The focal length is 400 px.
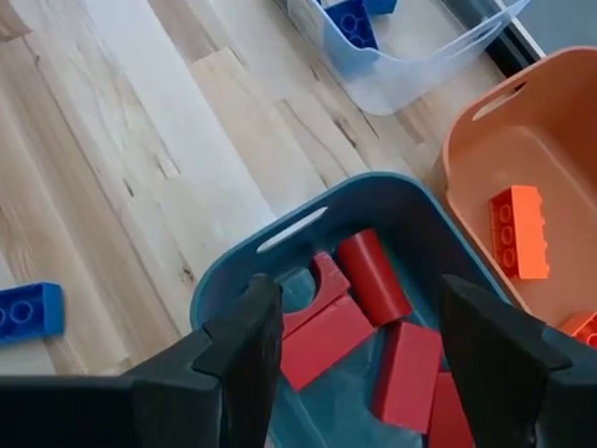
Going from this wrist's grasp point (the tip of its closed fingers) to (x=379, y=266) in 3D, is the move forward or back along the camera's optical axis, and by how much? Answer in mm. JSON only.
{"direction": "forward", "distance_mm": 145}

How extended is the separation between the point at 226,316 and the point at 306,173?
0.763 ft

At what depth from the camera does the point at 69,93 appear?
12.44 inches

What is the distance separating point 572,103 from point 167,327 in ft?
1.064

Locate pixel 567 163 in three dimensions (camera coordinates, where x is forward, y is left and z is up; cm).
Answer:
(30.5, -21.1, 4.7)

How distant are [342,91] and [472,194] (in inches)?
5.11

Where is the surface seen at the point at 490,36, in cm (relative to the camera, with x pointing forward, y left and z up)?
(28.7, -14.0, 13.6)

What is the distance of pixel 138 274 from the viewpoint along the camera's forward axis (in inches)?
11.18

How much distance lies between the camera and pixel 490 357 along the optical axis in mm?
75

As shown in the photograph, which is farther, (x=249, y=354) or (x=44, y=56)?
(x=44, y=56)

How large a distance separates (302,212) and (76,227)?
175mm

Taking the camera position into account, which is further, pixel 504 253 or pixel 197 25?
pixel 197 25

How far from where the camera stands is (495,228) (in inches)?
11.40

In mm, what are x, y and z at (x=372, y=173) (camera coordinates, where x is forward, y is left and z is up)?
(219, -41, 27)

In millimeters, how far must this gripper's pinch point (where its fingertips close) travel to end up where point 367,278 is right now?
148

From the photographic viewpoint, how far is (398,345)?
0.244 m

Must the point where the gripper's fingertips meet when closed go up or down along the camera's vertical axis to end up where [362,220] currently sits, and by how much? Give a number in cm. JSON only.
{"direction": "up", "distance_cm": 2.2}

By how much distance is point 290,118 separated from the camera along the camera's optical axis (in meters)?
0.316

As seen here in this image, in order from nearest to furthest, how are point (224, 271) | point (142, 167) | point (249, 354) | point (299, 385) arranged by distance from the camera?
point (249, 354) < point (224, 271) < point (299, 385) < point (142, 167)

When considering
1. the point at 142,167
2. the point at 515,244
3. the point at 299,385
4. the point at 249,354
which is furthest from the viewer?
the point at 142,167

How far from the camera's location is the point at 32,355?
269 millimetres

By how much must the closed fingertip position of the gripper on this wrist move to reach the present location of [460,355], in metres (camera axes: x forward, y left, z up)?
(-0.020, -0.020, -0.010)

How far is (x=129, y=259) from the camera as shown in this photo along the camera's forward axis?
286 millimetres

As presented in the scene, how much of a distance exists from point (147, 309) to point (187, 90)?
168 mm

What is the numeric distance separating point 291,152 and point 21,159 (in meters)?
0.196

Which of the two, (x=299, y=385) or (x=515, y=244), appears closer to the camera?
(x=299, y=385)

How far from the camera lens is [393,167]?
12.16 inches
